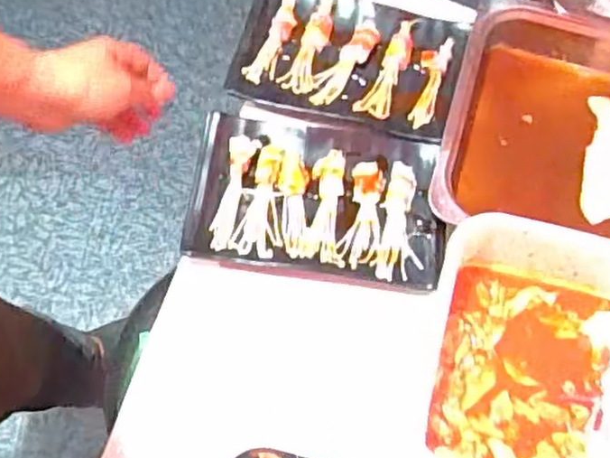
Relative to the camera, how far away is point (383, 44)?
0.742 m

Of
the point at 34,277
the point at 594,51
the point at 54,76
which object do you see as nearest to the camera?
the point at 54,76

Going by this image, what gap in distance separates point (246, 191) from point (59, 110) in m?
0.195

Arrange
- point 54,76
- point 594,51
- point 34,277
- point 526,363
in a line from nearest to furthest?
point 54,76, point 526,363, point 594,51, point 34,277

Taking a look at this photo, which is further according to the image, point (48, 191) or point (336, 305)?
point (48, 191)

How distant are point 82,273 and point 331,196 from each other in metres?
0.934

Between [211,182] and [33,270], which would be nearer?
[211,182]

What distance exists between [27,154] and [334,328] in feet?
3.757

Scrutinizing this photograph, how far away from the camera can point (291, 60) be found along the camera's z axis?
74.7 centimetres

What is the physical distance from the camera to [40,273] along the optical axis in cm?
145.2

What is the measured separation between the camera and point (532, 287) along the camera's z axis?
26.28 inches

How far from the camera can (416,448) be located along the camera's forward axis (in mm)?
597

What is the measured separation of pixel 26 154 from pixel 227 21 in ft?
1.914

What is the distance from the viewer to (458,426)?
61.4 centimetres

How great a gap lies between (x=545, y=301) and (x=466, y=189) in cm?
14.5

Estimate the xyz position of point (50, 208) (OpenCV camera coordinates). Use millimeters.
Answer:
(-564, -46, 1511)

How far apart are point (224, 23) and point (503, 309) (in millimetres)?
1256

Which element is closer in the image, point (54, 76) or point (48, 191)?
point (54, 76)

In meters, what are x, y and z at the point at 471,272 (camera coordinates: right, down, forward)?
(0.159, 0.041, 0.671)

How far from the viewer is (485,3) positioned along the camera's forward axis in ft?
2.452

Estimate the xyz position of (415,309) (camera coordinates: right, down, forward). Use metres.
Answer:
(0.102, 0.074, 0.645)

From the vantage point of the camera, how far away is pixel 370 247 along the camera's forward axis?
0.665 meters

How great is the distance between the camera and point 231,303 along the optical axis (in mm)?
658
